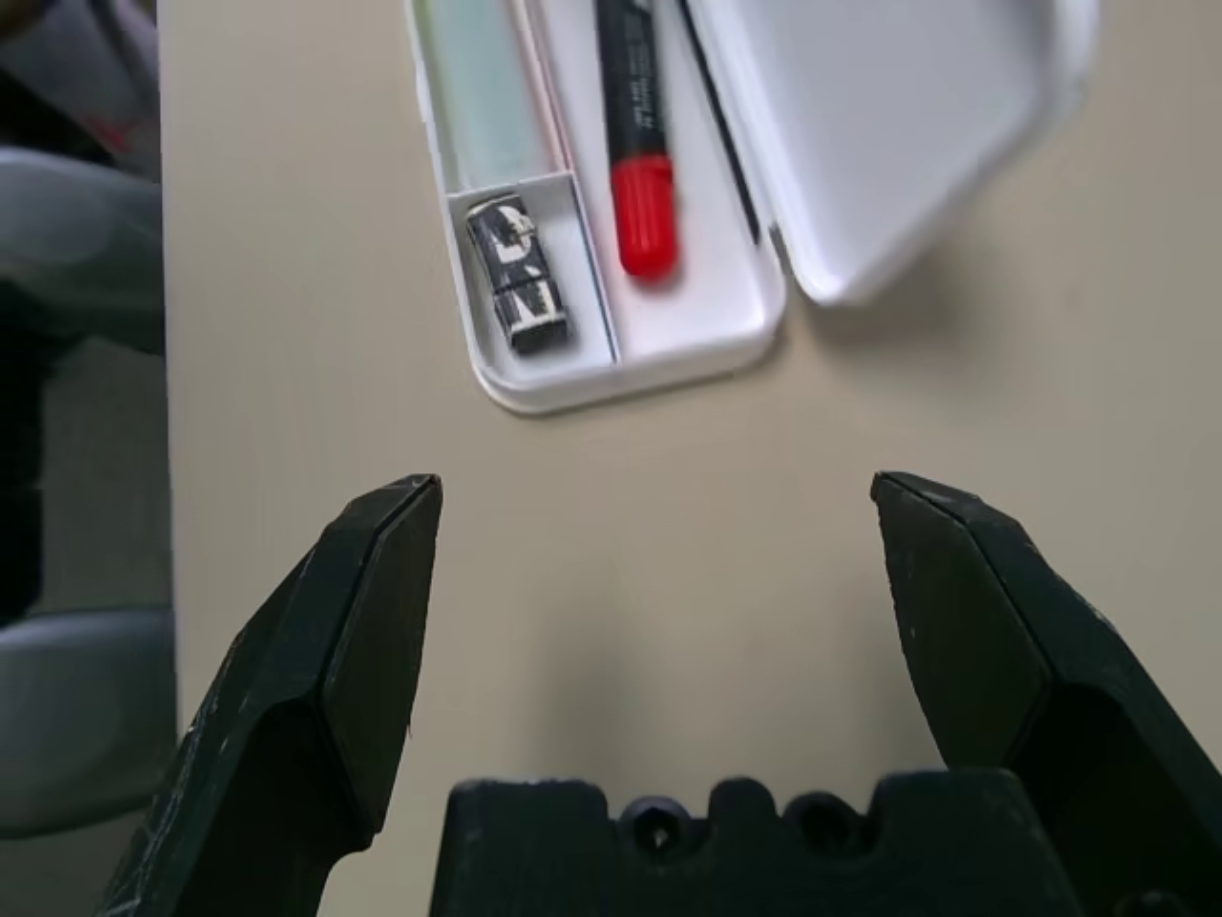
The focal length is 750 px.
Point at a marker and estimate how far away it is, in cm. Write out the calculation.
Position in the image: (642, 172)
Edges: (608, 142), (665, 137)
Span in the image = √((665 − 608)² + (142 − 137)²) = 57 px
Physical span ≈ 1.6 cm
Distance from the camera = focal length × physical span ÷ span in the image = 750 × 1.6 ÷ 57 = 21.1 cm
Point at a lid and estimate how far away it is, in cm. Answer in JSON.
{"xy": [875, 109], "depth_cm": 17.0}
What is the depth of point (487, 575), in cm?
18.9
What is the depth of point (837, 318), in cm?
21.0
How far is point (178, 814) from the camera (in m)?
0.063
